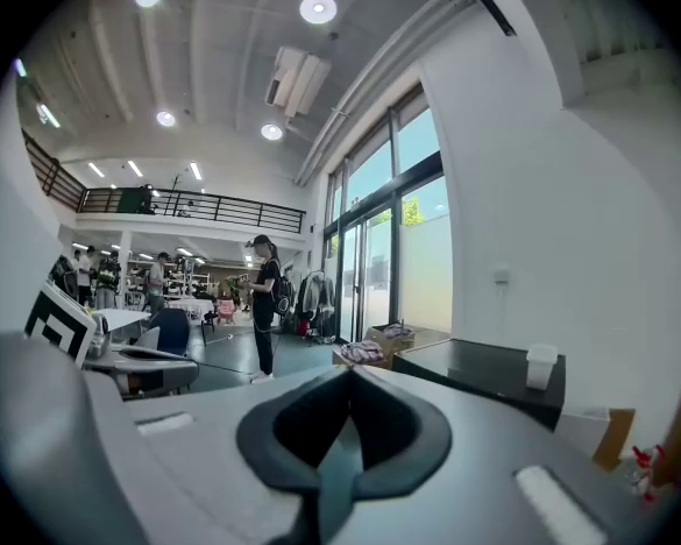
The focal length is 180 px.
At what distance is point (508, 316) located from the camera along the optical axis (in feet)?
2.710

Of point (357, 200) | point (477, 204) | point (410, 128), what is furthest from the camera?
point (357, 200)

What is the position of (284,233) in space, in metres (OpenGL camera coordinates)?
(-1.605, 1.122, -4.951)

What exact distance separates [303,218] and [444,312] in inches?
195.24

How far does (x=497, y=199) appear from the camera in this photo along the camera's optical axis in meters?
0.930

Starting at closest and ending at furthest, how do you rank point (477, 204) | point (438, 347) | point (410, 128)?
point (438, 347)
point (477, 204)
point (410, 128)

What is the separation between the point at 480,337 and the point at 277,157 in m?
6.389

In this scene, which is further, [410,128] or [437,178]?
[410,128]

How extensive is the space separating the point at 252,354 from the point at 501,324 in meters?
3.077

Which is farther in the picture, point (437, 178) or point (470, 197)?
point (437, 178)

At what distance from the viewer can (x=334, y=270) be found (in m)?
3.814

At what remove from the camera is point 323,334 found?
3.365m

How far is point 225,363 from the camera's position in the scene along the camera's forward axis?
6.588 feet

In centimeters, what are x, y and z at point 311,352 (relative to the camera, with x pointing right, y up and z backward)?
(-50.8, -135.3, -283.5)

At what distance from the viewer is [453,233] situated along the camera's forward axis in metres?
1.244

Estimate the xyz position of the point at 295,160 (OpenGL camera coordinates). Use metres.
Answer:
(-1.486, 3.598, -5.127)

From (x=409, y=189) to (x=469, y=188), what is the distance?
107.2cm

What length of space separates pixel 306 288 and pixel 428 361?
3.169m

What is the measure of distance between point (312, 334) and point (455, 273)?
2972mm

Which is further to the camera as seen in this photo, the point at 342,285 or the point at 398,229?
the point at 342,285

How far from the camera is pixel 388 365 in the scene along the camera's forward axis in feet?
4.677

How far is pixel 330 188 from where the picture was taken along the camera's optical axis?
15.638 feet

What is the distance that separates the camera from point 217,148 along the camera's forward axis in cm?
414.7
